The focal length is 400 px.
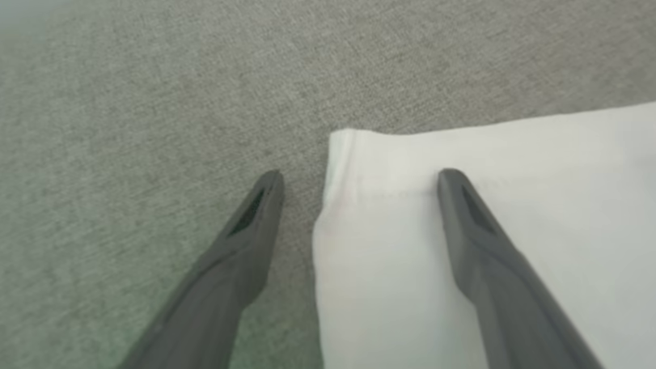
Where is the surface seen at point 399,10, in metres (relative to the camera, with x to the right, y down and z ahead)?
(0.025, -0.060, 0.131)

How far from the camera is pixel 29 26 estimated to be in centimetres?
13.8

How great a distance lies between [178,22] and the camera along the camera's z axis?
134 mm

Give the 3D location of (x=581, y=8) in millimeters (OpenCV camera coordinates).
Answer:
(88, -61, 125)

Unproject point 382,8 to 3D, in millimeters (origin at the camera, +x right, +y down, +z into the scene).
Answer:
(19, -61, 131)

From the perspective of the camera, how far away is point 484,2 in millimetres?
129

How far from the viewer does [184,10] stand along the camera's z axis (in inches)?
5.36

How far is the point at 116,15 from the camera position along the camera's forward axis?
13.7 centimetres

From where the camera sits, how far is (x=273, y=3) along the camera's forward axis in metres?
0.135

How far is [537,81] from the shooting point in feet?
0.370

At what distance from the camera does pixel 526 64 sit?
117 millimetres

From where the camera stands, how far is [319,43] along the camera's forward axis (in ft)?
0.416
